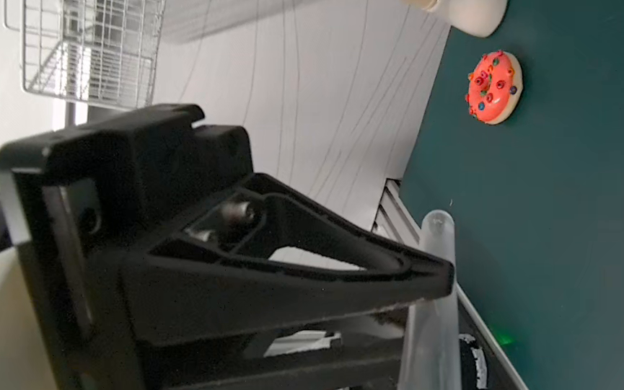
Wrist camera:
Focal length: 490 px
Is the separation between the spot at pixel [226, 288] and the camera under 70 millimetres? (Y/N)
N
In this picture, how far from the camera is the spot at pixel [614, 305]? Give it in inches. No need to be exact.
12 inches
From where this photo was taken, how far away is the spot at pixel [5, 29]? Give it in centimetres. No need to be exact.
56 centimetres
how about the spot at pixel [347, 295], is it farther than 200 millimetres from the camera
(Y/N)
N
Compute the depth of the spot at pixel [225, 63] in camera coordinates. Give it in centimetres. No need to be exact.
60 centimetres
